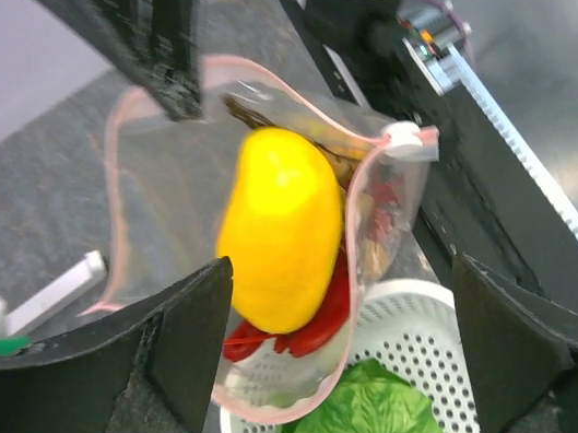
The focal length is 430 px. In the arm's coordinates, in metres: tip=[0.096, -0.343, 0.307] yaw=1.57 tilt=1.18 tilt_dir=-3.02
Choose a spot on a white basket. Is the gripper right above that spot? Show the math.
White basket: pixel (407, 327)
Going straight down, the gripper lands at: (430, 309)
Offset right in the picture ≈ -0.029 m
Offset up in the picture ≈ -0.014 m
Picture right, in the arm's axes = (cos(yaw), sin(yaw)) = (cos(1.57), sin(1.57)) = (0.001, 1.000)
Picture up, in the arm's axes = (-sin(yaw), cos(yaw)) = (-1.000, 0.001)
Move = offset right × picture right + offset up × picture up = -0.029 × (0.001, 1.000) + (-0.014) × (-1.000, 0.001) = (0.014, -0.029) m
Target = tip + move = (0.096, -0.343) + (0.014, -0.029) = (0.110, -0.372) m
Distance to move = √(0.014² + (-0.029)²) = 0.032 m
Lined up (within 0.02 m)? 0.032 ≥ 0.02, so no
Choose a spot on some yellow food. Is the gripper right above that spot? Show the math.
Yellow food: pixel (280, 234)
Going straight down, the gripper lands at: (430, 309)
Offset right in the picture ≈ -0.047 m
Offset up in the picture ≈ 0.026 m
Picture right, in the arm's axes = (cos(yaw), sin(yaw)) = (cos(1.57), sin(1.57)) = (0.001, 1.000)
Picture up, in the arm's axes = (-sin(yaw), cos(yaw)) = (-1.000, 0.001)
Move = offset right × picture right + offset up × picture up = -0.047 × (0.001, 1.000) + 0.026 × (-1.000, 0.001) = (-0.026, -0.047) m
Target = tip + move = (0.096, -0.343) + (-0.026, -0.047) = (0.070, -0.390) m
Distance to move = √((-0.026)² + (-0.047)²) = 0.054 m
Lined up (within 0.02 m)? 0.054 ≥ 0.02, so no
